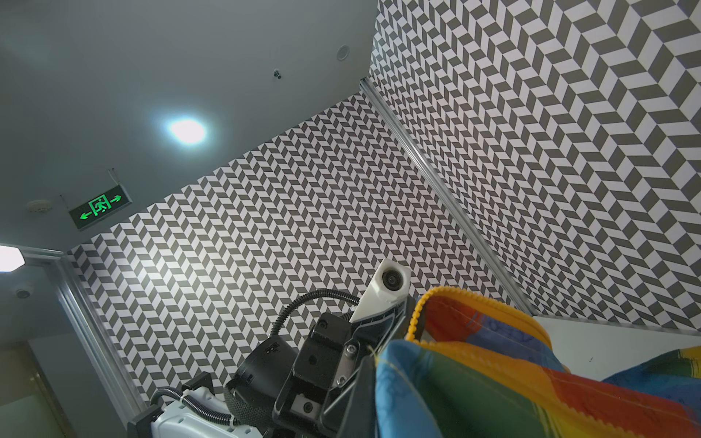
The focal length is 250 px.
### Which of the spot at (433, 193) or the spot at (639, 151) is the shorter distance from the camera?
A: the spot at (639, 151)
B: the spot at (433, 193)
A

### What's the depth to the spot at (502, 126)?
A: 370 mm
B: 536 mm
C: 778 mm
B

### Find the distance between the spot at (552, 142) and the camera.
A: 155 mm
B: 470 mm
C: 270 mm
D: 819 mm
B

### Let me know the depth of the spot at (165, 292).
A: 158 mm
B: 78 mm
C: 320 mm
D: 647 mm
D

